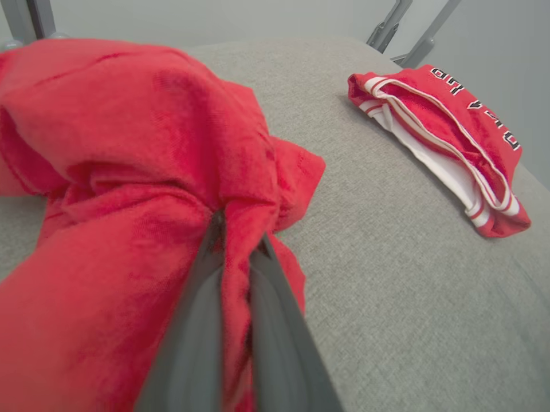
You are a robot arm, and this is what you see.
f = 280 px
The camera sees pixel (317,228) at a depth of 18.5 centimetres.
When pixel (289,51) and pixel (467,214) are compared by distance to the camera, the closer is pixel (467,214).
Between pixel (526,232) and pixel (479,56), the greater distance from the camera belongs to pixel (479,56).
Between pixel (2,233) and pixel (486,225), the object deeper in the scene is pixel (486,225).
